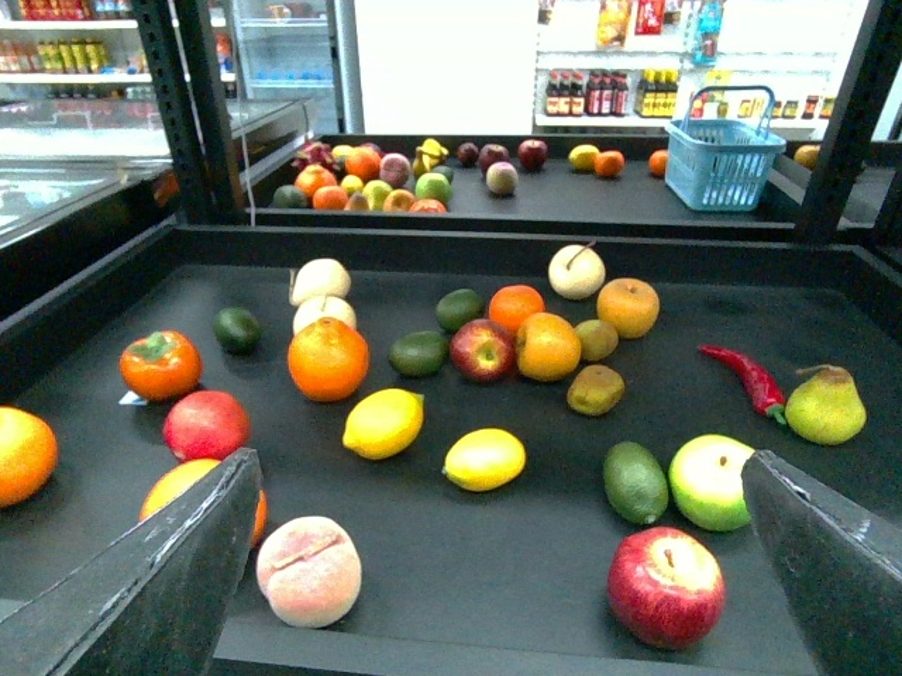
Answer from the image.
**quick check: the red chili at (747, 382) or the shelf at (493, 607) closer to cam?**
The shelf is nearer.

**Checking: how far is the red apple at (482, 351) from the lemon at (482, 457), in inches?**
Roughly 7 in in a straight line.

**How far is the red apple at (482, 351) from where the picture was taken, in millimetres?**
I'd estimate 743 mm.

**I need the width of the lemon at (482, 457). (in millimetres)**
I'd say 89 mm.

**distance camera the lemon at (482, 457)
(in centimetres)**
It's 59 cm away.

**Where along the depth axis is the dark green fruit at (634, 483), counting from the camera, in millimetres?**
Close to 558 mm.

